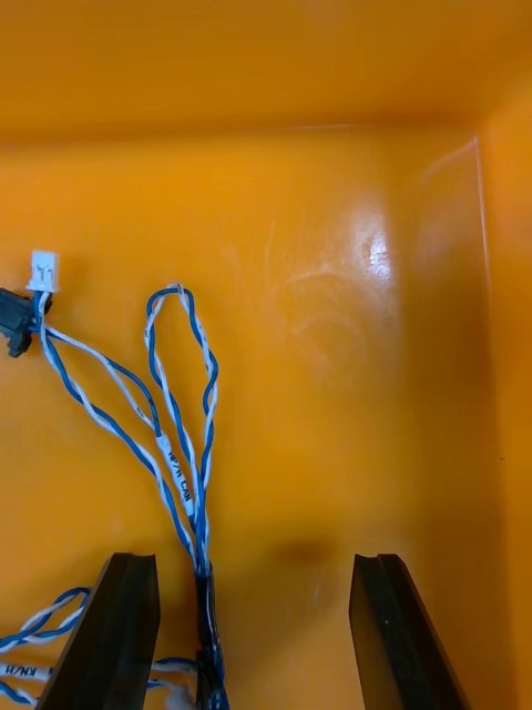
Judge whether the surface at [283, 448] lies more than 6 centimetres away from the camera.
Answer:
yes
How far away does the surface at [173, 97] sit from the point where this was shot? Spell it out.
Answer:
nine centimetres
Camera-to-surface at [427, 182] range? Spell it out.
Answer:
eleven centimetres
